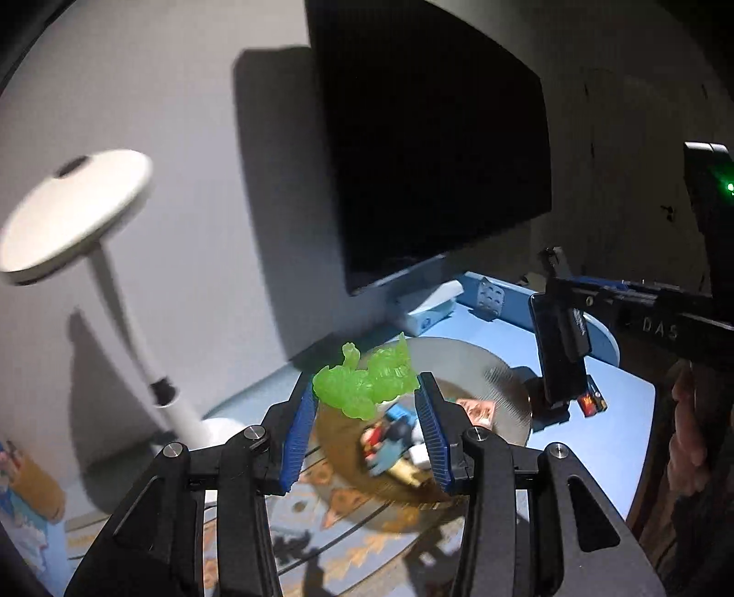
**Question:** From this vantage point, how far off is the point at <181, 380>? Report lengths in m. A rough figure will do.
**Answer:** 0.37

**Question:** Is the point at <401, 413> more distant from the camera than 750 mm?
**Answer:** Nope.

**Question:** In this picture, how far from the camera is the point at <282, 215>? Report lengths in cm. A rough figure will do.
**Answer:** 40

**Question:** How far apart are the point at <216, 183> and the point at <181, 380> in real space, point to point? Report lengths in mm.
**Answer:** 299

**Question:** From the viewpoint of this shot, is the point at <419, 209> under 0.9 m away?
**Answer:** Yep.

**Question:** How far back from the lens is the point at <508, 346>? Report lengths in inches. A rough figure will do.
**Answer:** 20

